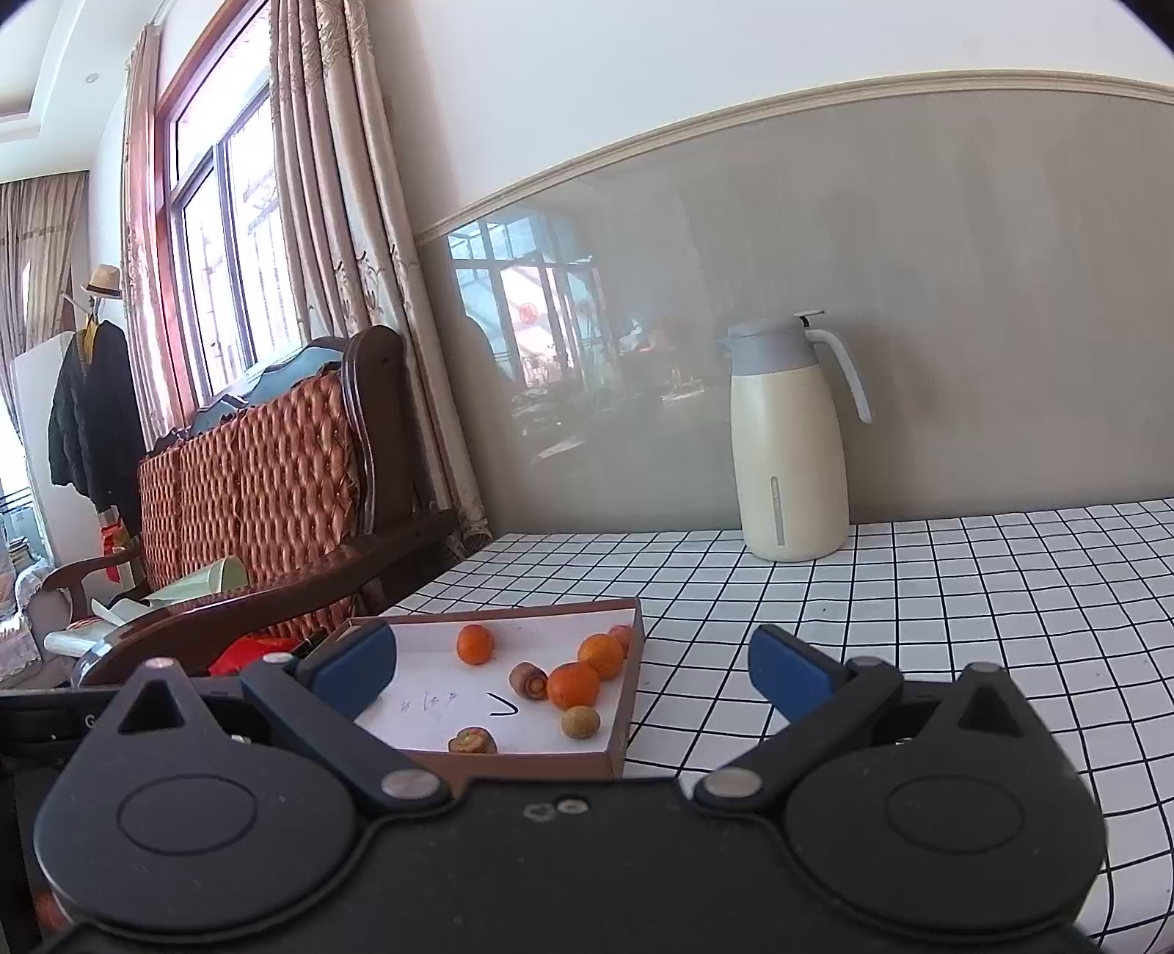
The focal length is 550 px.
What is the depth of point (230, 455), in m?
1.12
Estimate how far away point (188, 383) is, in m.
1.74
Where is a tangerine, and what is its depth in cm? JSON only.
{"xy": [601, 650], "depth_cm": 45.3}
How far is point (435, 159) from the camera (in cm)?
83.8
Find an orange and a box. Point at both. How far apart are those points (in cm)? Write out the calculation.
Orange: at (572, 684), depth: about 41.6 cm
Box: at (434, 697), depth: about 47.7 cm
Gap in the image plane: about 13.5 cm
Depth gap = 47.7 - 41.6 = 6.1 cm
Total distance = sqrt(gap in the image plane^2 + depth gap^2) = sqrt(13.5^2 + 6.1^2) = 14.8 cm
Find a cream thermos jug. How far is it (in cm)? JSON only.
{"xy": [789, 452], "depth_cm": 55.7}
